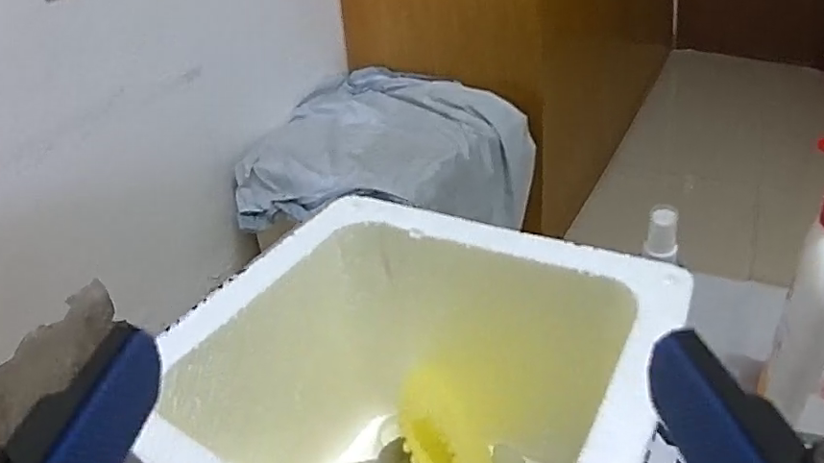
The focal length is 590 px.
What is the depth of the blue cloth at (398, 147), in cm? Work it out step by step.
Real size ≈ 70.0 cm
Opposite edges: (246, 150), (535, 146)
Apparent size = √((535 - 246)² + (150 - 146)²) = 289 px
Depth = focal length · real size / apparent size = 590 · 70.0 / 289 = 142.9 cm
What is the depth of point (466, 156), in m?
1.287
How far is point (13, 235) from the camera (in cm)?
92.8
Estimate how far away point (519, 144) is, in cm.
140.1
